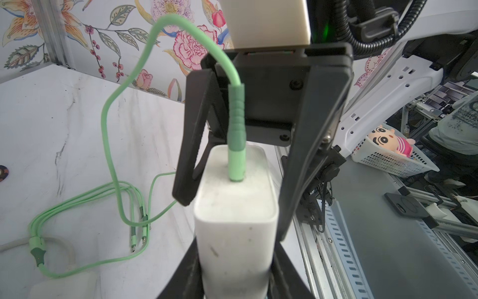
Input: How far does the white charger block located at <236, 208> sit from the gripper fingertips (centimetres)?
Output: 4.8
